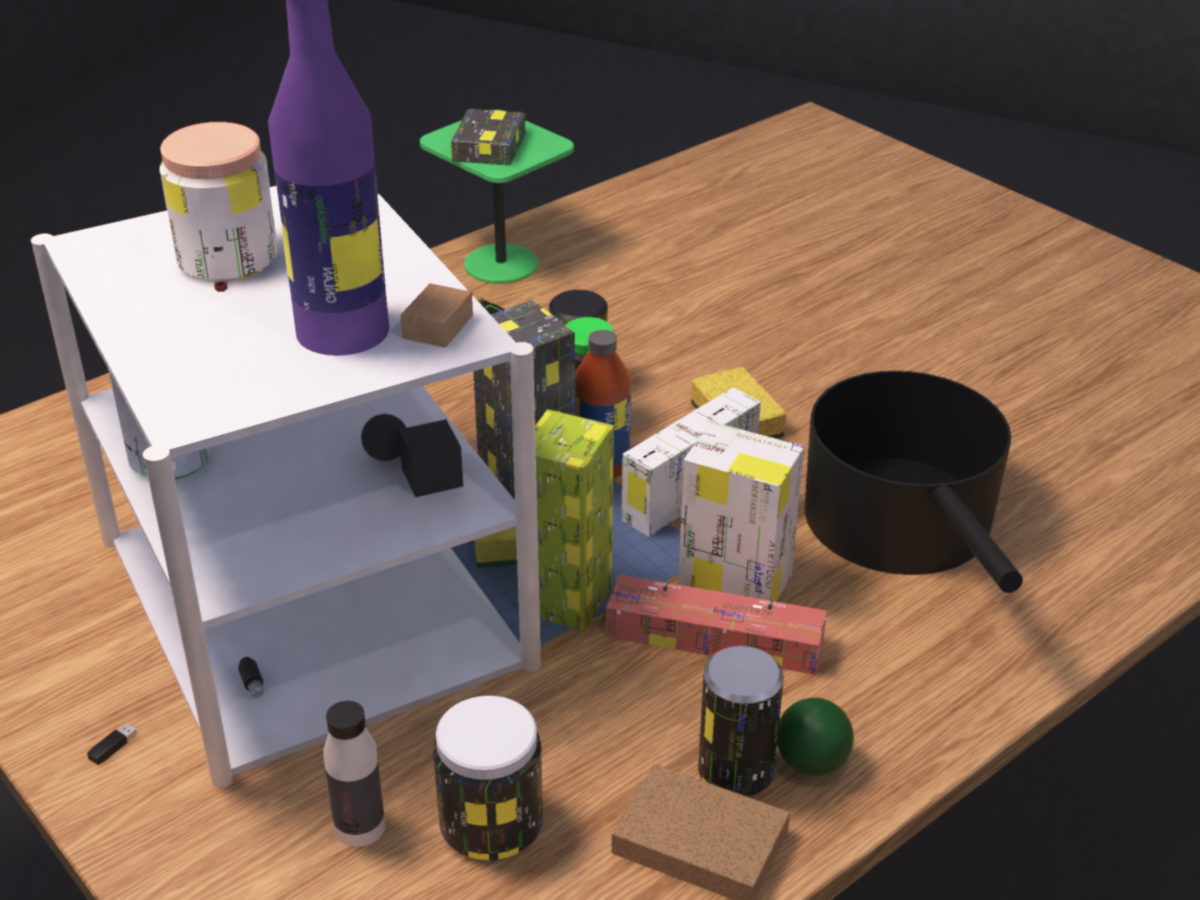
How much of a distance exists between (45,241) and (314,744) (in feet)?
1.664

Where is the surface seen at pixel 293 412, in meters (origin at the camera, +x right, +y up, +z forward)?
(-0.232, 0.028, 1.203)

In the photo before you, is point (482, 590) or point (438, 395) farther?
point (438, 395)

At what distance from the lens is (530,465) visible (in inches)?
52.61

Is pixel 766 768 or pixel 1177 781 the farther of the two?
pixel 1177 781

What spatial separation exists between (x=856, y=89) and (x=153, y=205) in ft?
6.113

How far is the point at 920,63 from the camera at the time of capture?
4.150m

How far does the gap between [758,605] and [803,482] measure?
0.254 metres

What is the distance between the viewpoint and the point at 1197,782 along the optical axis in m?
2.307

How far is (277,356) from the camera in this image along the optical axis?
4.151 ft

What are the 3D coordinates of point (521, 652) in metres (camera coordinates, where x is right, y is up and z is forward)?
(-0.073, -0.187, 1.469)

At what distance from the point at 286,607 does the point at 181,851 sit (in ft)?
0.958

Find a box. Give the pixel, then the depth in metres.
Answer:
(714,622), 1.475 metres

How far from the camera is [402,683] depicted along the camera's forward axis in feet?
4.764

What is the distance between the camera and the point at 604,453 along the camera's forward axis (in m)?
1.449

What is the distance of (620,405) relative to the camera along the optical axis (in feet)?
5.455

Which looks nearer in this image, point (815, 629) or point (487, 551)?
point (815, 629)

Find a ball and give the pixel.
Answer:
(382,437)

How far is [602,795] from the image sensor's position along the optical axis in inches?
53.43
